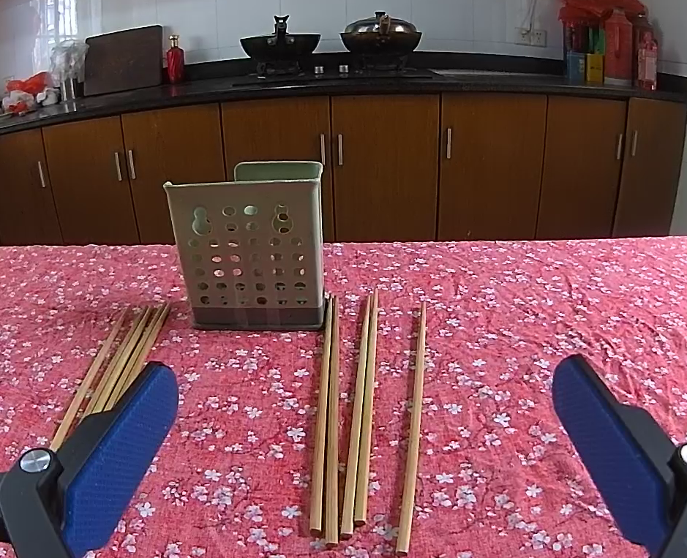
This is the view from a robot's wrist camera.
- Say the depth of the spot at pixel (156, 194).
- About 156.1 cm
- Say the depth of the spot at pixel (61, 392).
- About 33.1 cm
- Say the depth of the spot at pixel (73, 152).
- About 146.0 cm
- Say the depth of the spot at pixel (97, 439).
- About 8.2 cm
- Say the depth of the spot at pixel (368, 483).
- About 26.4 cm
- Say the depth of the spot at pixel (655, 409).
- About 28.5 cm
